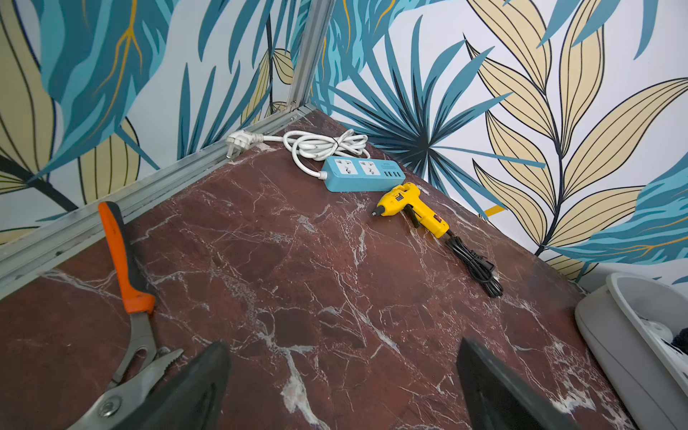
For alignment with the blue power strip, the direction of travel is right.
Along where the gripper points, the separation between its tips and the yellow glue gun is 12.5 inches.
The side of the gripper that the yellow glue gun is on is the right.
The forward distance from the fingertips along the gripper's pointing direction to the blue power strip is 12.5 inches.
